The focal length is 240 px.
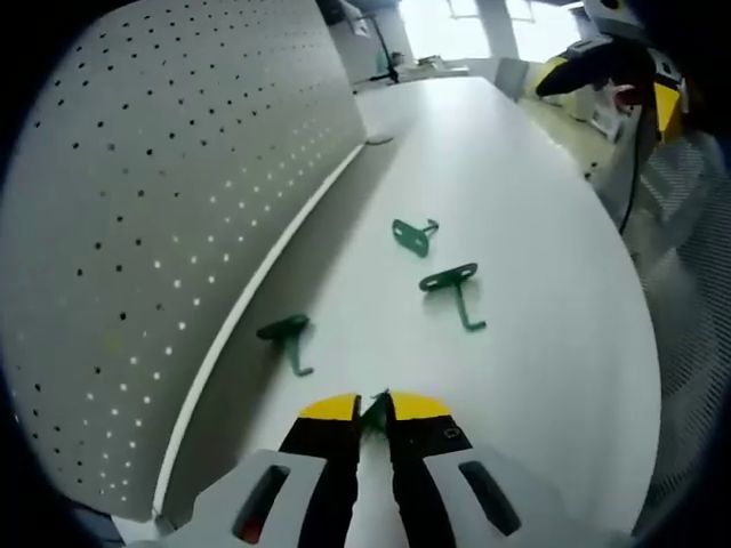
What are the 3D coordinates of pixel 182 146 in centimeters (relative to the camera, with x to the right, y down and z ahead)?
(-15.9, -11.3, 13.7)

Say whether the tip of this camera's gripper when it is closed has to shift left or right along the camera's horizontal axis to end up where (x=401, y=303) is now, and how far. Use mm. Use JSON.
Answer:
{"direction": "right", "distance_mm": 26}

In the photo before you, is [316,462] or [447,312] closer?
[316,462]

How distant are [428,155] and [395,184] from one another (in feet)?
0.31

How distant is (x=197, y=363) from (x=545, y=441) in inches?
10.62

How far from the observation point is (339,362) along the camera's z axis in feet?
0.52

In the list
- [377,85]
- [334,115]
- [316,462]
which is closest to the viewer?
[316,462]

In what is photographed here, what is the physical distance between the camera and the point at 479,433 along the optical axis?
0.341 ft

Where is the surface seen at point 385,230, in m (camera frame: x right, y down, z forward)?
(0.016, -0.048, 0.237)

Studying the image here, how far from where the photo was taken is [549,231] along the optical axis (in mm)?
174

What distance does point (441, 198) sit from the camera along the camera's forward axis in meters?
0.25

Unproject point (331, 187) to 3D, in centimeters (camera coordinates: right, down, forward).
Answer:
(-5.5, -13.5, 33.9)

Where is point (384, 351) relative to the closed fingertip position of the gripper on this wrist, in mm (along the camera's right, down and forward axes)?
(13, -3, 32)

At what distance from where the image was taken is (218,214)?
18.9 cm

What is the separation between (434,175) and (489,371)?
0.808ft

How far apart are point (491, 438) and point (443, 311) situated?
0.301ft

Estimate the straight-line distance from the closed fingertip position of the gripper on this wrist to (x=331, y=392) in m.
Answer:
0.04

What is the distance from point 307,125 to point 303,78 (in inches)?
3.18

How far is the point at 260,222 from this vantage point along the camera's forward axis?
0.784 feet

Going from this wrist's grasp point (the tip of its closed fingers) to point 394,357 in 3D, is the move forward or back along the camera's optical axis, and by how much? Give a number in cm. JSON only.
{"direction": "forward", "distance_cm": 2.6}

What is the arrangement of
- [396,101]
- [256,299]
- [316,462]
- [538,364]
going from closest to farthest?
1. [316,462]
2. [538,364]
3. [256,299]
4. [396,101]

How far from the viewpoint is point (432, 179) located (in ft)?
0.91

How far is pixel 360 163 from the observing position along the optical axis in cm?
37.1

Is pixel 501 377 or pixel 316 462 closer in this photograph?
pixel 316 462

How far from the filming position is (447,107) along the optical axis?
1.719 ft

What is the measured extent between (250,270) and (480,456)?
24.7 cm

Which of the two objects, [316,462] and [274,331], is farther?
[274,331]
